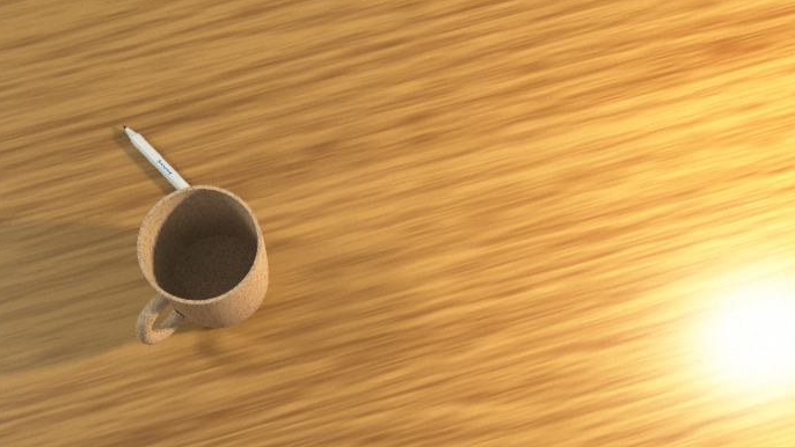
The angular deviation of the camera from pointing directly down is 19 deg.
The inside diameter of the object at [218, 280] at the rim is 2.9 inches.
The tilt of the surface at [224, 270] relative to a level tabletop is 0 deg.
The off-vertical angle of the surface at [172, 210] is 1 deg.
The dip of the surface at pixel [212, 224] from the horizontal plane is 86 deg.
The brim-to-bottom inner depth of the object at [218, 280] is 3.3 inches.
